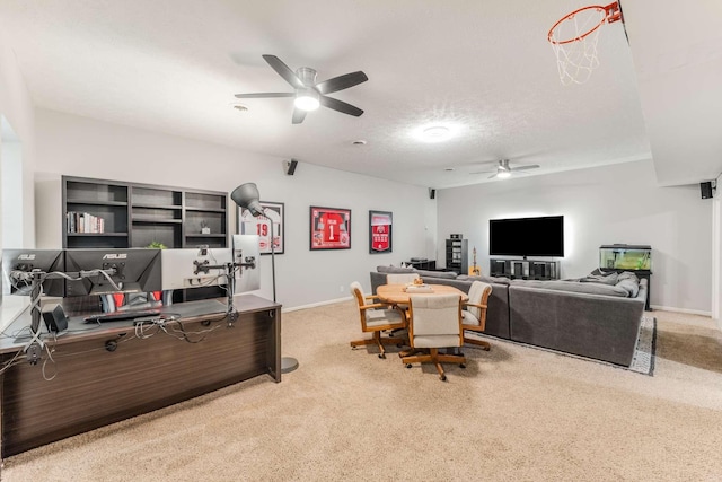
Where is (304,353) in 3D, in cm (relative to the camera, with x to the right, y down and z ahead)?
(-64, 126, 345)

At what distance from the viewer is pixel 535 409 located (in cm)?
233

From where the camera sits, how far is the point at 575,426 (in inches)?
83.7

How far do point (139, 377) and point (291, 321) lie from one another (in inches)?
101

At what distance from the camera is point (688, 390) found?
2.61 metres

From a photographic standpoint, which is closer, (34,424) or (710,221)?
(34,424)

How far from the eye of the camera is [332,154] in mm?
5062

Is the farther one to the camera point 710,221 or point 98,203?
point 710,221

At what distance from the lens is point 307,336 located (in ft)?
13.2

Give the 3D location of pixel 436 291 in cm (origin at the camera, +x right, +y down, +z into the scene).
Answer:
(90, 61, 370)

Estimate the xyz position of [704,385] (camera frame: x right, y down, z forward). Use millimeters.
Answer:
(2981, 1253, 2682)

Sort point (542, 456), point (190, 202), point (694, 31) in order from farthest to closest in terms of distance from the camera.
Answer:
point (190, 202), point (542, 456), point (694, 31)

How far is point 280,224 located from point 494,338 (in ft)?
12.1

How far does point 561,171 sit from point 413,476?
21.4 feet

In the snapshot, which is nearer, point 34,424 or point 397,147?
point 34,424

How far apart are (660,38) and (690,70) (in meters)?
0.54

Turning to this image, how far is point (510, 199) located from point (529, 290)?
405cm

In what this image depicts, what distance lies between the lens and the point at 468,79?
8.85 feet

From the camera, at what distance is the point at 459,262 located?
760cm

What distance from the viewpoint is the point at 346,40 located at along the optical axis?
2.18 m

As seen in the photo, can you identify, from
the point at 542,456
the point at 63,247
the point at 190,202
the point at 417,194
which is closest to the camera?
the point at 542,456

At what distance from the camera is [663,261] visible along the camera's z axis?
531cm

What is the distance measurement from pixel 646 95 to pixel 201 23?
2941mm
